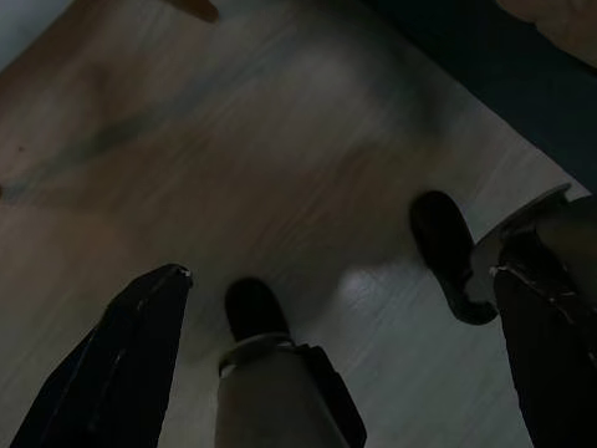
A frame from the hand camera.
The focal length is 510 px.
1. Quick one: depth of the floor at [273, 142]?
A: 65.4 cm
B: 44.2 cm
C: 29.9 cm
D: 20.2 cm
A
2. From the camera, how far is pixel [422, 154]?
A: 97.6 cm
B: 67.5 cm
B
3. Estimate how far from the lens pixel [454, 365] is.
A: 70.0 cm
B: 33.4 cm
A
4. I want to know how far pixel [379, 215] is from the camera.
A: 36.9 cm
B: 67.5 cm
B
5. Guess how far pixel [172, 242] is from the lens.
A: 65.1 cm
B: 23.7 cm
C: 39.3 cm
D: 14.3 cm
A
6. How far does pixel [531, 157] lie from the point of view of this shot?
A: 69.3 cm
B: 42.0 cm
A
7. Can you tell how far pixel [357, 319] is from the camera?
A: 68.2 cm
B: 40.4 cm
A
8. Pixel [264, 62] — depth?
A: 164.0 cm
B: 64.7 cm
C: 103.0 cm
B
